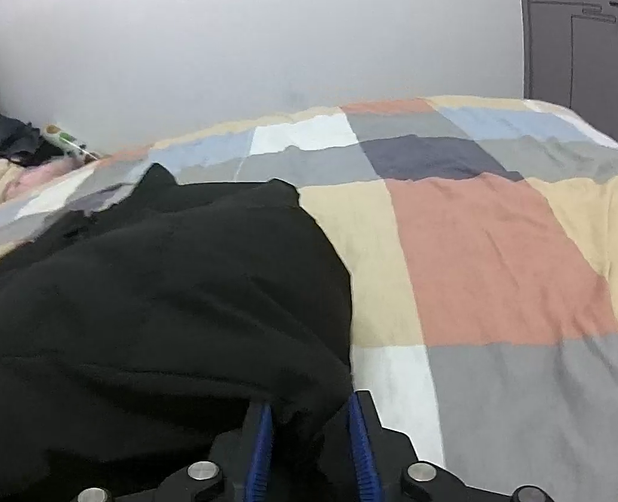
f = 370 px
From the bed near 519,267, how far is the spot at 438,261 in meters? 0.070
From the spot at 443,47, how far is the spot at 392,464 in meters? 1.821
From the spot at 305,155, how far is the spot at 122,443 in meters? 0.482
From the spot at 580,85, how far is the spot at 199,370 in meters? 1.626
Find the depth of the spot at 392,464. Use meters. 0.074
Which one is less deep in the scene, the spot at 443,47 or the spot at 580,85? spot at 580,85
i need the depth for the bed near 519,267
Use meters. 0.271
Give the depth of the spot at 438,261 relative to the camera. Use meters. 0.293
